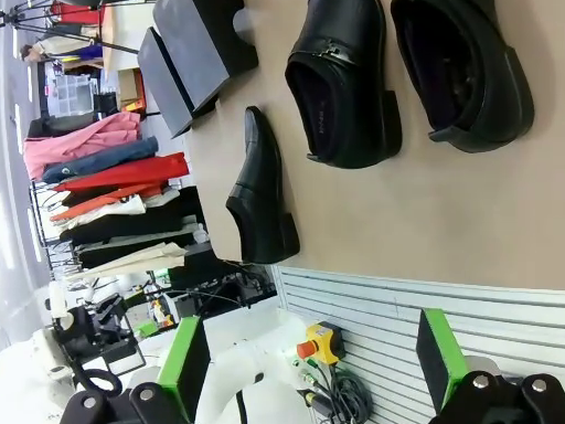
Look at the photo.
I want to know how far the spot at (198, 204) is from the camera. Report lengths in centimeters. I'd estimate 227.0 cm.
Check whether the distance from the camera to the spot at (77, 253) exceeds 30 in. yes
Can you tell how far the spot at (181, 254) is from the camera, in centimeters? Depth: 214.5 cm.
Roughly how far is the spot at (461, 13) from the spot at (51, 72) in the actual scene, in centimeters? They're about 709.8 cm apart.
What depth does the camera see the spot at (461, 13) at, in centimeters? 23.0 cm, roughly.
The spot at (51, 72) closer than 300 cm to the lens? no
